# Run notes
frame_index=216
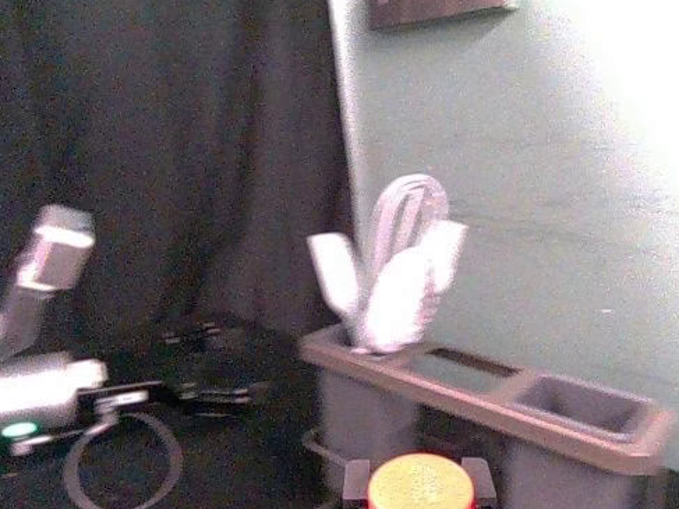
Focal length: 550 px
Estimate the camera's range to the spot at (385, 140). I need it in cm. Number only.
101.6
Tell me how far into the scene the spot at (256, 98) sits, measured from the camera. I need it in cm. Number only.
98.1
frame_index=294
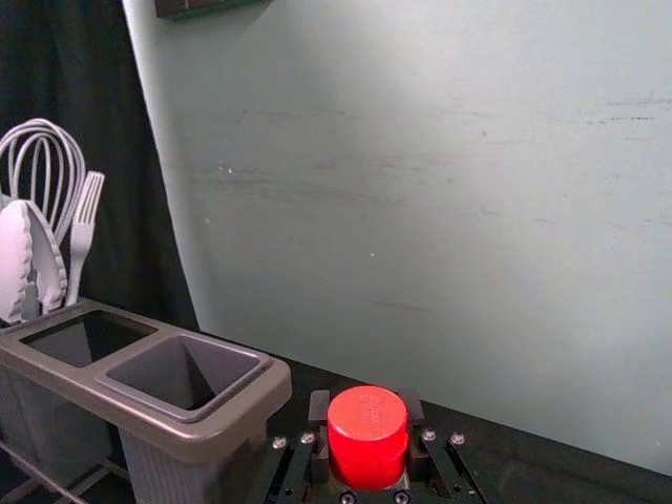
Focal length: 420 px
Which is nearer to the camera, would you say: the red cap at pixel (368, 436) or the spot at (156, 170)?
red cap at pixel (368, 436)
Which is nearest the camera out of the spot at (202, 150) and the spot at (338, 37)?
spot at (338, 37)
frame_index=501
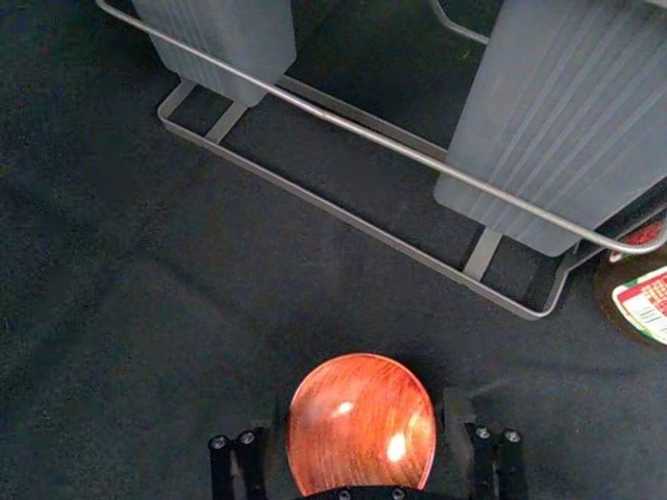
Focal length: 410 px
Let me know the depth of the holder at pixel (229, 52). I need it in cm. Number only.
16.7
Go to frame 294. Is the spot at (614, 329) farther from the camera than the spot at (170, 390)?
Yes.
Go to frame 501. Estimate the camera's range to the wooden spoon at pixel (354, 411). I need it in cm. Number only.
19.8
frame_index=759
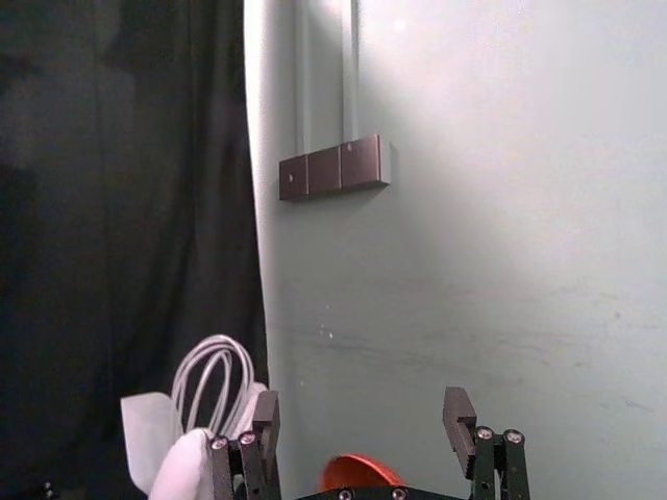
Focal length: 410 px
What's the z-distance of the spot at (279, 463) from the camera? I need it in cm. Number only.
94.6
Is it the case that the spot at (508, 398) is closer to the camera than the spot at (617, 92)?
No.
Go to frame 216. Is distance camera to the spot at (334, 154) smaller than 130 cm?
Yes.
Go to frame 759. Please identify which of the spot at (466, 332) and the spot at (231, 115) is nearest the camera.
spot at (466, 332)
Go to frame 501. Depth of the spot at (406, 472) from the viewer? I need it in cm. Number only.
19.0
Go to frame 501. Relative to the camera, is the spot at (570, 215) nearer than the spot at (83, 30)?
Yes.
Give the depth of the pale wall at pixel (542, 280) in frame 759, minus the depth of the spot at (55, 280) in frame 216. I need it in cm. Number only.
23.0
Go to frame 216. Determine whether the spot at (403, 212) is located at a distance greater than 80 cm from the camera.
No.
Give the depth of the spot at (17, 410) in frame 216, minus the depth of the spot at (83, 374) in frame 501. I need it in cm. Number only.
18.9
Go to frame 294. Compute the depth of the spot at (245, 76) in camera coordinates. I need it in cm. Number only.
76.1
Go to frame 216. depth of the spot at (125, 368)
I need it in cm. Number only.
46.7
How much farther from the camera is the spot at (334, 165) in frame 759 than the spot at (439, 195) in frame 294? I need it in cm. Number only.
16.0
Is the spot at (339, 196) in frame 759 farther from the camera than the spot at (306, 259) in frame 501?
Yes.
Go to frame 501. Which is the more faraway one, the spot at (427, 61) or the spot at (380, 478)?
spot at (427, 61)
